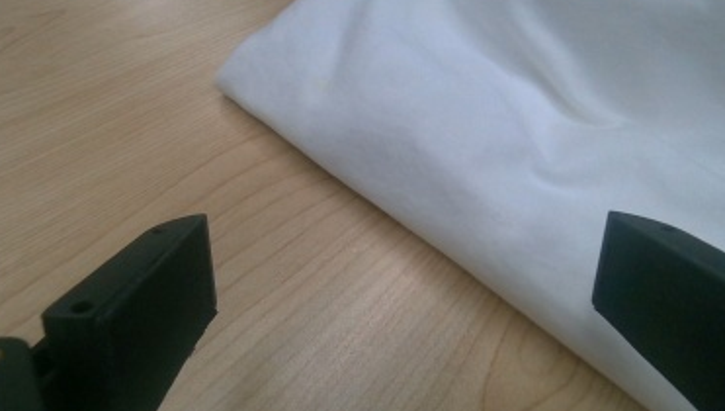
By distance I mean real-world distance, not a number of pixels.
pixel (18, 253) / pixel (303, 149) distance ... 10.3 centimeters
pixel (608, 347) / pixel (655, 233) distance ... 5.4 centimeters
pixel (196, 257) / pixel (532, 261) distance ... 9.2 centimeters
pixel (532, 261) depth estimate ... 12.4 centimeters
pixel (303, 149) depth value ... 16.1 centimeters
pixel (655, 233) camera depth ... 7.0 centimeters
